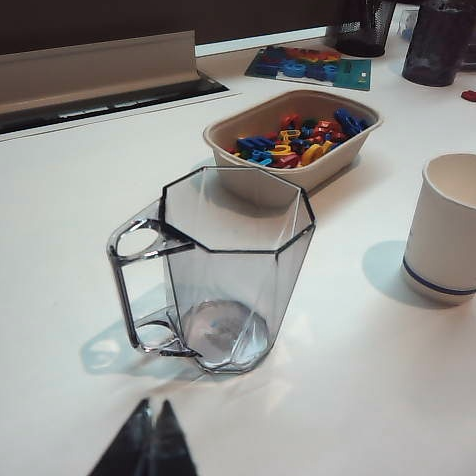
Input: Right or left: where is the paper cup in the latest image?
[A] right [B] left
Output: [A]
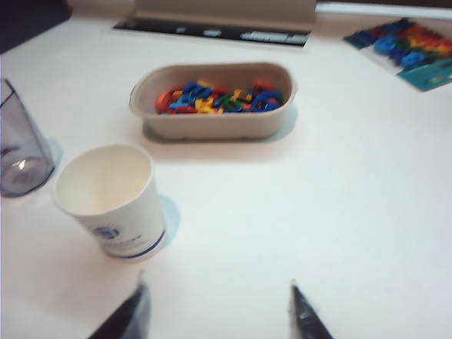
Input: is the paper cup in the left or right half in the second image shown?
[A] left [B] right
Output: [A]
